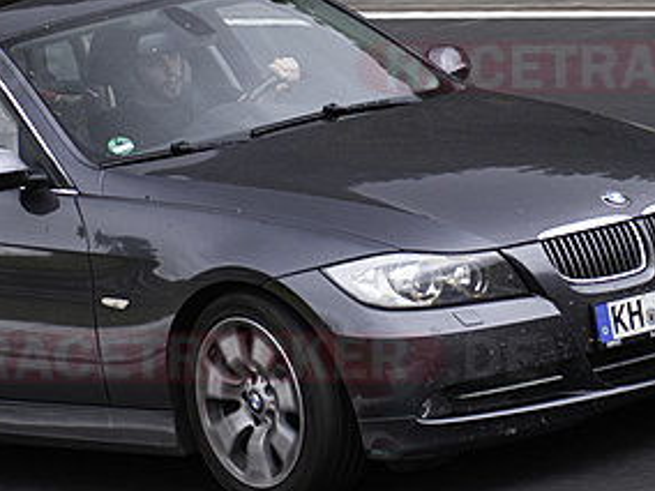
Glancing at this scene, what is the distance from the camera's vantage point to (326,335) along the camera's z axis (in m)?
14.1

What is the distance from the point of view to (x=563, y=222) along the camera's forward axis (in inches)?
571

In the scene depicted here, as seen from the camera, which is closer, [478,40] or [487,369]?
[487,369]

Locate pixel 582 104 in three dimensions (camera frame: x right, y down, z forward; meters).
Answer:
(1.27, -0.70, 24.74)

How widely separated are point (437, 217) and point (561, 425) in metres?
0.70

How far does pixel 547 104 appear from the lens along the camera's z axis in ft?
55.0

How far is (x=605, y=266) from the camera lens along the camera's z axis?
1455 centimetres

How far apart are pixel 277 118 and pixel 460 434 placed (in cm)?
228

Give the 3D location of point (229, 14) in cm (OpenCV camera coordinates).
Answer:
(-34, -79, 1703)

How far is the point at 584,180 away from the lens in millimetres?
14985

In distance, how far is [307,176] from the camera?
1491 cm

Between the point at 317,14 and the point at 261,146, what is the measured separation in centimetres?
215

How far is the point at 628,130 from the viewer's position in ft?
53.2

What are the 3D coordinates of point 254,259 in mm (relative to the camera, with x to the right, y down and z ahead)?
(-210, 40, 14324)

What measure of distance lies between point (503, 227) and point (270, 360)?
2.55 ft

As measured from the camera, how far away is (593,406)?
14493 mm

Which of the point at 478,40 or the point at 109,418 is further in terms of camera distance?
the point at 478,40

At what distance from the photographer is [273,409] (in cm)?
1440

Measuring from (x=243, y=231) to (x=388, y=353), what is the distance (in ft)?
2.45

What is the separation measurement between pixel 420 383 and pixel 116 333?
4.63 ft
